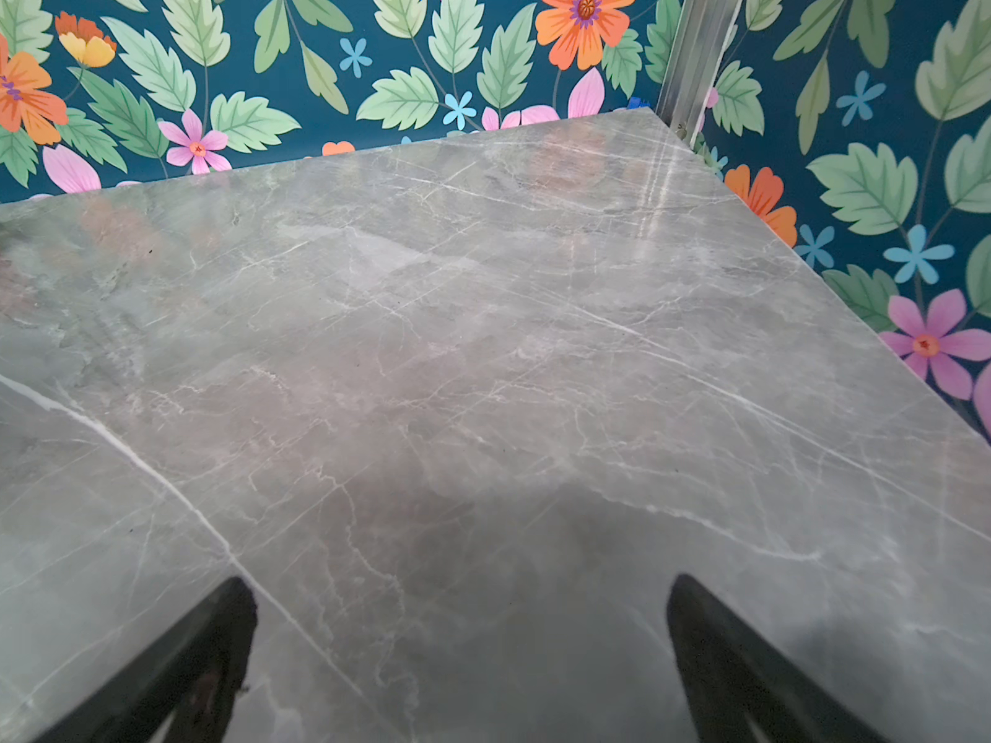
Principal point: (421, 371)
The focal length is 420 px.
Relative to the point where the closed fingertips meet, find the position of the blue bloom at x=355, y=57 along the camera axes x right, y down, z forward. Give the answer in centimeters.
-7.8, -29.0, 25.5

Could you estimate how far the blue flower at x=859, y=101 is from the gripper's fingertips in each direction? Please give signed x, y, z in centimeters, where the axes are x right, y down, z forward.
27.3, -21.2, 18.1

